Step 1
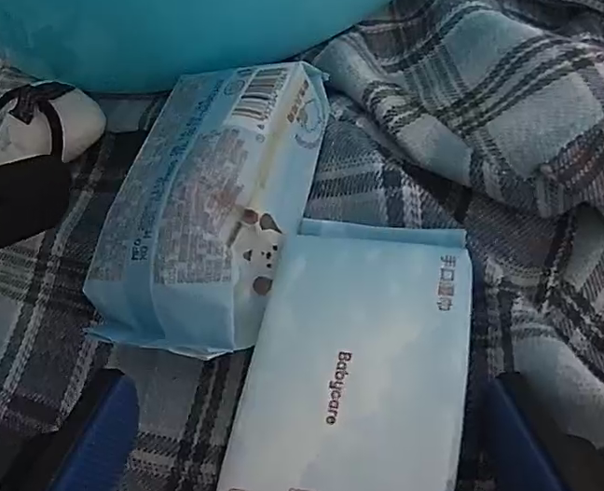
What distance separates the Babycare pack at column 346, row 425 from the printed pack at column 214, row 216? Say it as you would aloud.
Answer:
Five centimetres.
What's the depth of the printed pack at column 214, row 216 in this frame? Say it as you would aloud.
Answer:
Twelve centimetres.
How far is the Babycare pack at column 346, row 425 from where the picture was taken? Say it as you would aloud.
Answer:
Ten centimetres.
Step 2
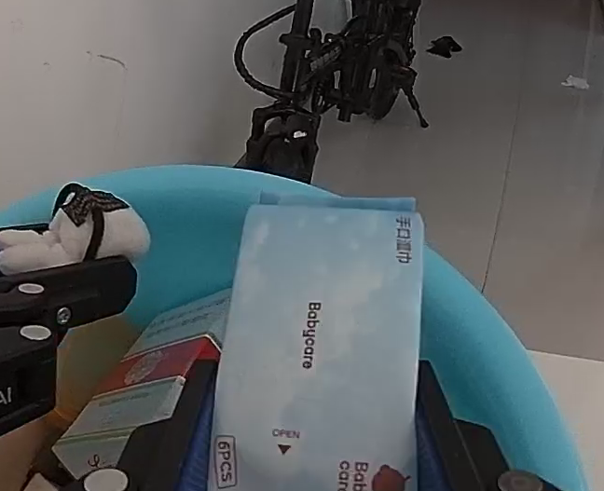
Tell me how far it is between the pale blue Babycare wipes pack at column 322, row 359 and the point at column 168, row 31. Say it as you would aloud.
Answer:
One hundred thirty-five centimetres.
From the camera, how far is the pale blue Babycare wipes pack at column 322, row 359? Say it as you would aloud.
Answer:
Eleven centimetres.
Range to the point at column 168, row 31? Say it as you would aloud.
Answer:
One hundred thirty centimetres.
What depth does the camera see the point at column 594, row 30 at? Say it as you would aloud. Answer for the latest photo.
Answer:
Two hundred sixty-five centimetres.
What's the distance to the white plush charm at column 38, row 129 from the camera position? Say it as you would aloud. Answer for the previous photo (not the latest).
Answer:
Sixteen centimetres.
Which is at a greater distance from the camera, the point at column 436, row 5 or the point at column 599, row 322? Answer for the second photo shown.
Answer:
The point at column 436, row 5.
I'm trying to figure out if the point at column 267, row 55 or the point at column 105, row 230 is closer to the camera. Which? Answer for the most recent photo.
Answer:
The point at column 105, row 230.
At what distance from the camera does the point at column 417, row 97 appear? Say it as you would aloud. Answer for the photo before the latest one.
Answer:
Sixteen centimetres.
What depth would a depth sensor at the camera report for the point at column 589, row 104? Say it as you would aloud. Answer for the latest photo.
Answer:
Two hundred three centimetres.
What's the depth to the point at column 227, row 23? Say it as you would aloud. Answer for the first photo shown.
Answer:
Fifteen centimetres.
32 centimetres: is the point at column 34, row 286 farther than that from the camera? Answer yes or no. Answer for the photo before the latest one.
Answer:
No.
